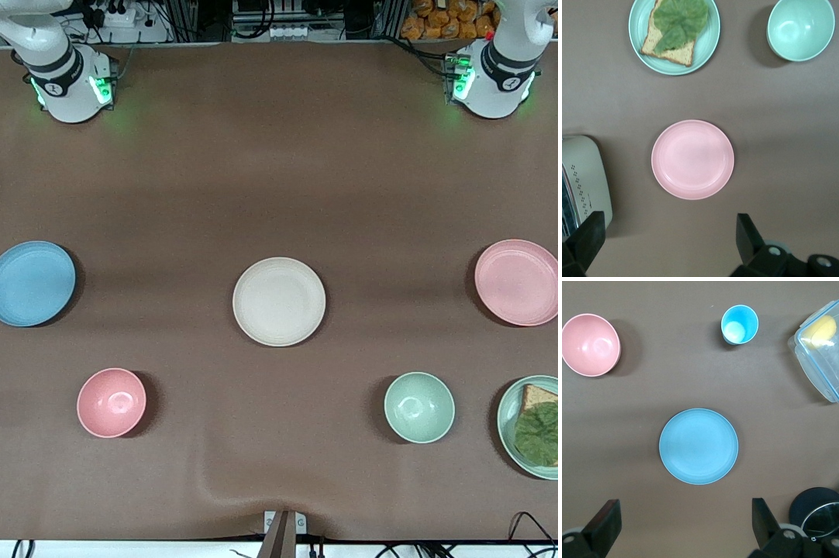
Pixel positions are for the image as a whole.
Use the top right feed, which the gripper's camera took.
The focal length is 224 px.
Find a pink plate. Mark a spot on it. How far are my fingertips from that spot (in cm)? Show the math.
Where the fingertips would meet: at (671, 225), depth ≈ 16.4 cm
Pink plate: at (692, 159), depth ≈ 55.5 cm
Forward = object depth - fingertip depth = 55.5 - 16.4 = 39.1 cm
Right of the fingertips ≈ 2.9 cm
Down from the fingertips ≈ -1.6 cm
Total distance = sqrt(forward^2 + right^2 + down^2) = sqrt(39.1^2 + 2.9^2 + (-1.6)^2) = 39.2 cm
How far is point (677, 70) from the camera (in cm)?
50.8
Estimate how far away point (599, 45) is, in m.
0.510
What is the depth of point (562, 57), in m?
0.516
